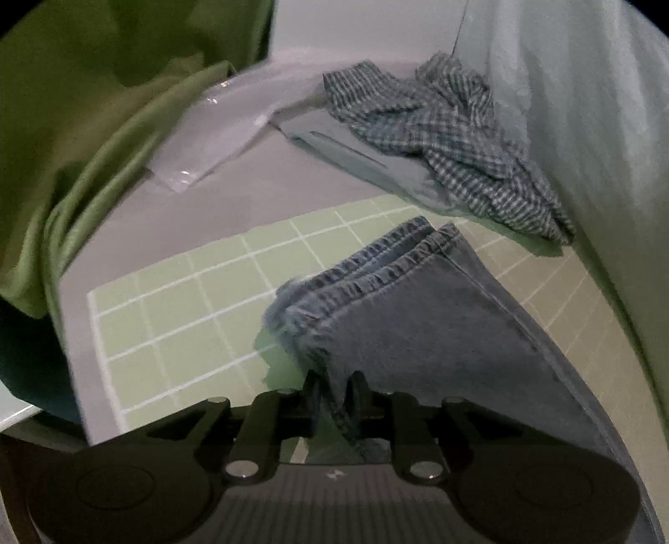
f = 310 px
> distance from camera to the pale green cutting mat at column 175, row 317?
19.5 cm.
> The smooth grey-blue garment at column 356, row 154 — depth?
31.6 cm.
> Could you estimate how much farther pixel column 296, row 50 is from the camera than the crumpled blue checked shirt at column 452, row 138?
6.6 cm.
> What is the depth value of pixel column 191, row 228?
24.0 cm.
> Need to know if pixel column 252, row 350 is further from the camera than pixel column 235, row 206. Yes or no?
No.
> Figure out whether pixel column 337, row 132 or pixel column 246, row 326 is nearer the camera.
Pixel column 246, row 326.
